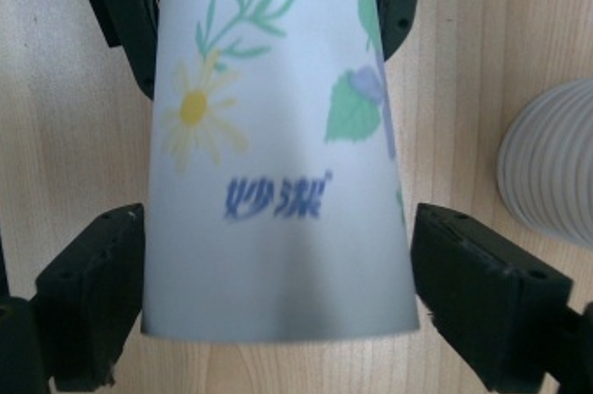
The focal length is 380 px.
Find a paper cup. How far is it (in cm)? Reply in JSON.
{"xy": [558, 147], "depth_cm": 14.2}
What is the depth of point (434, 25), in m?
0.162
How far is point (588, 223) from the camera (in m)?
0.132
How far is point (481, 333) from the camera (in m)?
0.073
